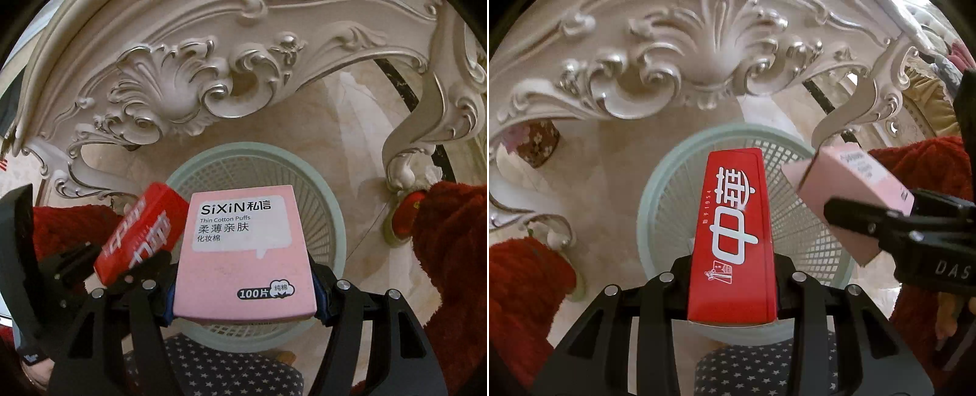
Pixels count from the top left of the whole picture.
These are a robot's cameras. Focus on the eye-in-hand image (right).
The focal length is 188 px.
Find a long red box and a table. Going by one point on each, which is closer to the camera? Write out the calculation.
Long red box: at (734, 231), depth: about 8.1 cm
Table: at (684, 61), depth: about 11.3 cm
Comparison: 8.1 < 11.3
Answer: long red box
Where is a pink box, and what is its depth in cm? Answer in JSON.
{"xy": [848, 189], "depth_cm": 9.6}
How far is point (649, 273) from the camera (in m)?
0.147
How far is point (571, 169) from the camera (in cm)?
39.3
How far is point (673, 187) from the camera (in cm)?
21.5
